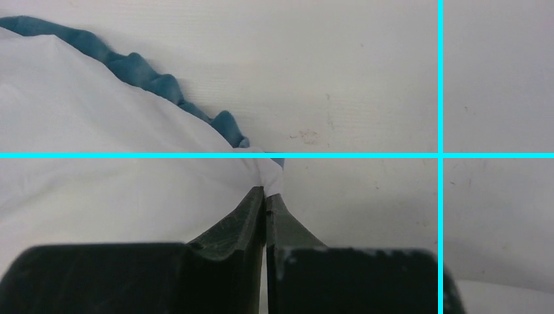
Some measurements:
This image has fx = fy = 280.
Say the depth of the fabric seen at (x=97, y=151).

roughly 270 millimetres

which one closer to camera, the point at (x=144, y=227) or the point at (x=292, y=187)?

the point at (x=144, y=227)

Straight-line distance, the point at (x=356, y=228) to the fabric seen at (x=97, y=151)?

roughly 318 millimetres

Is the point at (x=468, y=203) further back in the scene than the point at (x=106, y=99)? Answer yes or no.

yes

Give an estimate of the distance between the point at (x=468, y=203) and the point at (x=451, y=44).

roughly 229 millimetres

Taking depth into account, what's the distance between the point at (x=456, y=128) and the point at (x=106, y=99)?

roughly 433 millimetres

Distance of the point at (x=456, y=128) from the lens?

roughly 396 millimetres

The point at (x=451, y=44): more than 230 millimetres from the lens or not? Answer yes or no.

yes

